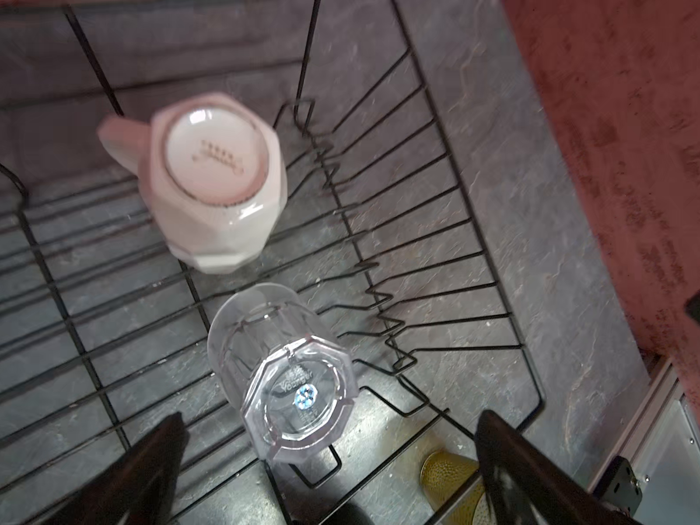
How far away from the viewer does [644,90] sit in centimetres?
43.8

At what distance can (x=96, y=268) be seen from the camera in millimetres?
214

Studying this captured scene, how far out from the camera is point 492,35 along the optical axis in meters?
0.445

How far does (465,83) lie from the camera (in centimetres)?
41.2

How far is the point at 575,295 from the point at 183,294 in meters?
0.533

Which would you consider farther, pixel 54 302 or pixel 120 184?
pixel 120 184

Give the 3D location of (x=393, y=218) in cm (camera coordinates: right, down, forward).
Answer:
(4.8, -4.7, 33.9)

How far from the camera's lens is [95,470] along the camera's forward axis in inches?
8.04

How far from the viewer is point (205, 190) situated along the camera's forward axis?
0.128 m

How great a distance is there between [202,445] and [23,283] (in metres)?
0.174

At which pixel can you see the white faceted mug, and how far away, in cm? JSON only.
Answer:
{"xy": [218, 182], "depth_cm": 13.1}

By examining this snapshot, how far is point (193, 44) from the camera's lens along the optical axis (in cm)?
26.1

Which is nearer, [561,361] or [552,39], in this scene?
[561,361]

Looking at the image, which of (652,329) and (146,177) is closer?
(146,177)

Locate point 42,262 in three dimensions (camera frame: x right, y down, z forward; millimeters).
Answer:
(-226, 0, 200)

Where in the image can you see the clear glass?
(291,377)

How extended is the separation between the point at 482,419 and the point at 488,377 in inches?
12.83

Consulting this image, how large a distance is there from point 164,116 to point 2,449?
0.796ft

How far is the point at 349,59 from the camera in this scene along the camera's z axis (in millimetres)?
334
